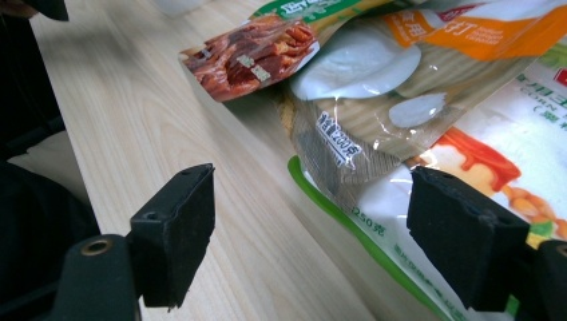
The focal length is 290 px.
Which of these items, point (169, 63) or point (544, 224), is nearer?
point (544, 224)

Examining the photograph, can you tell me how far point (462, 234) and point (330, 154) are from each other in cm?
7.8

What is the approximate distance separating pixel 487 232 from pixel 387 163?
66 millimetres

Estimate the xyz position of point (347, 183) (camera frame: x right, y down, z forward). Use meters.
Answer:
(0.029, 0.011, 0.133)

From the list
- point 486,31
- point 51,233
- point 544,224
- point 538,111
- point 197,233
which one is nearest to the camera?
point 197,233

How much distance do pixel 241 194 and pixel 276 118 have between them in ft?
0.217

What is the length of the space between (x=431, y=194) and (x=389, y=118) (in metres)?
0.067

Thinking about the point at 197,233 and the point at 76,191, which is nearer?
the point at 197,233

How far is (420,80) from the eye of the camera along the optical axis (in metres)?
0.154

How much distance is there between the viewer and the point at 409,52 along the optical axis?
0.570 ft

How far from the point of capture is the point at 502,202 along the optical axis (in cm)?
10.7

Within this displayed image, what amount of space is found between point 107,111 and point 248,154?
14.8 cm

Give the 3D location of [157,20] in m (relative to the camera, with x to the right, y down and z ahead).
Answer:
(-0.149, -0.166, 0.343)

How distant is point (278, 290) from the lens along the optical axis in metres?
0.147

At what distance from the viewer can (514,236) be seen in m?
0.062

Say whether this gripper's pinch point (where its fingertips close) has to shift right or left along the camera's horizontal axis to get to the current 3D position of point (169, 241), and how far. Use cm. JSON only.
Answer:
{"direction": "left", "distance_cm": 3.4}

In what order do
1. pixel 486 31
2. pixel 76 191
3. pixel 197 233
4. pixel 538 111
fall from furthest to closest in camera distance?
1. pixel 76 191
2. pixel 486 31
3. pixel 538 111
4. pixel 197 233

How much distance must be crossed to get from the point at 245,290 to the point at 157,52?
26.0 centimetres

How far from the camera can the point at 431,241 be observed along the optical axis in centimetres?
8.4

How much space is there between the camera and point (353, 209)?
0.437 feet

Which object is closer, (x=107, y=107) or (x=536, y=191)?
(x=536, y=191)

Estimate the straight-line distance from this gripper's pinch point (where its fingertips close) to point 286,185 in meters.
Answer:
0.070

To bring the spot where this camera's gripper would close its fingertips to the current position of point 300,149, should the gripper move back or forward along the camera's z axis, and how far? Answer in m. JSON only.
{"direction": "forward", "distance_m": 0.055}

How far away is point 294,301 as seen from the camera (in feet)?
0.467

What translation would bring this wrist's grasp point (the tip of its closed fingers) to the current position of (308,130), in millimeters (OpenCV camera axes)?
(5, -23, 52)

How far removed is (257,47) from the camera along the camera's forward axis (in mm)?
223

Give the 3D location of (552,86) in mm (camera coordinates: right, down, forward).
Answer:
(141, -39, 151)
